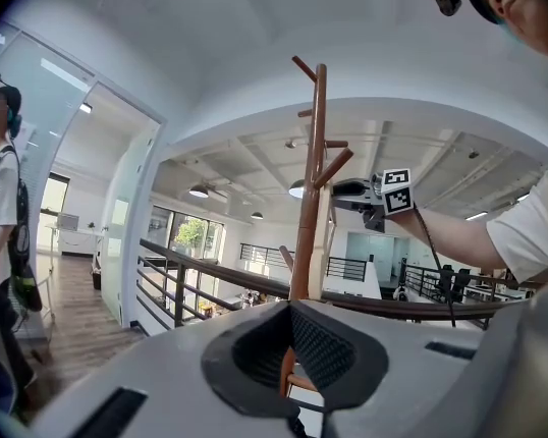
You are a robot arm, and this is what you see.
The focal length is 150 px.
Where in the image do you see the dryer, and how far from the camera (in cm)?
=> I don't see any dryer in this image.
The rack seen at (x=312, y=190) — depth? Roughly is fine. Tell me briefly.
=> Maybe 28 cm.
